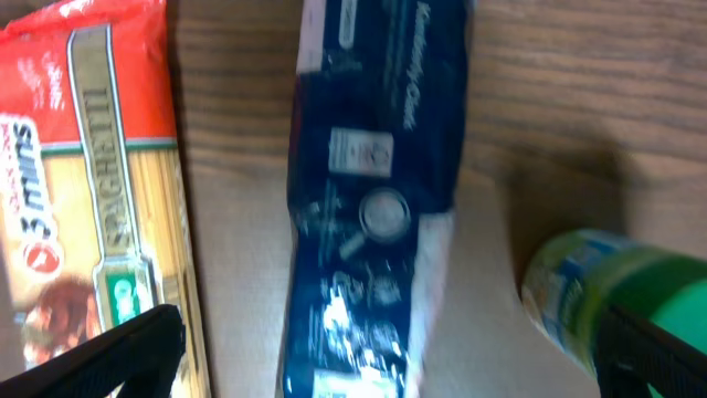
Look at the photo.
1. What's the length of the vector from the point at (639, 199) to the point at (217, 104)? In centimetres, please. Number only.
24.2
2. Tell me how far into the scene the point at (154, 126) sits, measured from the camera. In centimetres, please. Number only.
16.5
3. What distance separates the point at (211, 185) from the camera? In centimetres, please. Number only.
19.4
